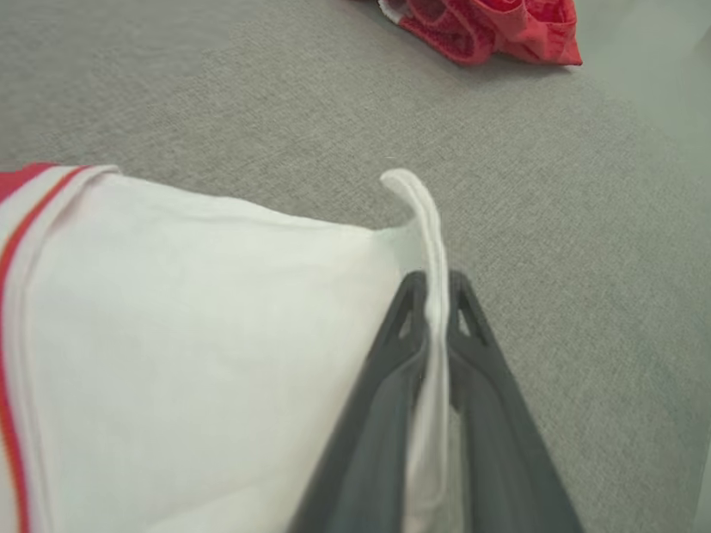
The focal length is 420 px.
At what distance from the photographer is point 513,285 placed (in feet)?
0.59

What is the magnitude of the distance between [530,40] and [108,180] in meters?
0.26

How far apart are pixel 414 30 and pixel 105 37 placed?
18.3cm

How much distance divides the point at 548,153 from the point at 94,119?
9.16 inches

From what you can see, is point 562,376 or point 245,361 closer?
point 245,361

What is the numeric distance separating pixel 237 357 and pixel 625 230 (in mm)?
222

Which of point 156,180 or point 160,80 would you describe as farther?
point 160,80

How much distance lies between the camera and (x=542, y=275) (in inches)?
7.49

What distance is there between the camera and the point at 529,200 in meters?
0.22

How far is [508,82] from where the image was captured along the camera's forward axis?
0.935ft

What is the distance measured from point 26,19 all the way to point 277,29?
118 mm

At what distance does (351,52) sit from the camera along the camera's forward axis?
0.25 m

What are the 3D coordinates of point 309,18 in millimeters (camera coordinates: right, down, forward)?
(-29, -158, 269)

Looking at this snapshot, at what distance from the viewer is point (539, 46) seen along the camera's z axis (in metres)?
0.27

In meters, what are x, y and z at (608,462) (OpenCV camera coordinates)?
(0.099, 0.078, 0.152)

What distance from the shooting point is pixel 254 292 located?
0.499 ft

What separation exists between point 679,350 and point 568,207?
0.10m

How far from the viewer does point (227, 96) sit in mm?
203

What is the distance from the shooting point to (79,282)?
0.463 ft

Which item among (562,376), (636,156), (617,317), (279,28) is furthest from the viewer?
(636,156)

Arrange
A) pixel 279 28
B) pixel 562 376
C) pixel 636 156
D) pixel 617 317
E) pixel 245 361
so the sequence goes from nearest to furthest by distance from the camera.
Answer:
pixel 245 361
pixel 562 376
pixel 617 317
pixel 279 28
pixel 636 156

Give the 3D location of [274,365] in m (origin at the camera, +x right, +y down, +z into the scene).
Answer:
(-0.025, 0.032, 0.140)

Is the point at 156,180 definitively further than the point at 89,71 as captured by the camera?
No
